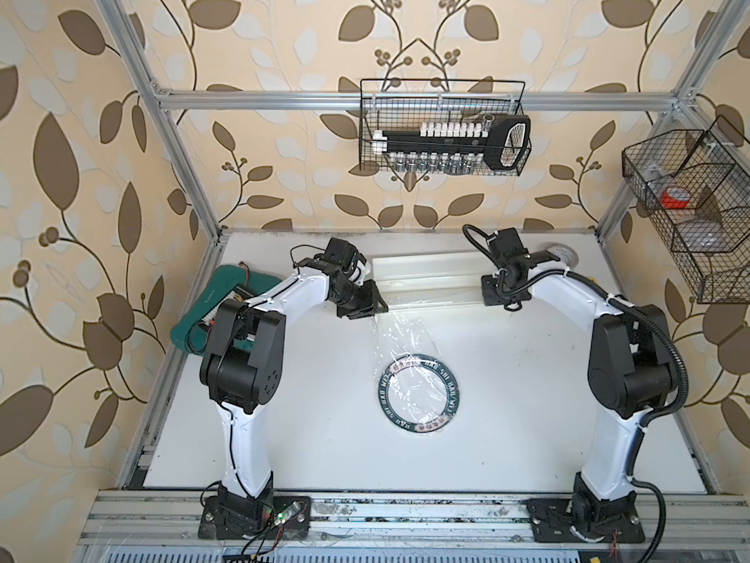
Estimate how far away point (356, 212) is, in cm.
120.9
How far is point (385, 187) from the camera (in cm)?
114.5
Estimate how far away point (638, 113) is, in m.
0.97
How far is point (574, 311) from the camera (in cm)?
60.7
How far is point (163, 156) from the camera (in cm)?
101.2
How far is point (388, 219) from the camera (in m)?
1.24
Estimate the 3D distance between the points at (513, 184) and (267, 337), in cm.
85.9
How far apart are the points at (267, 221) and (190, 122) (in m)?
0.35
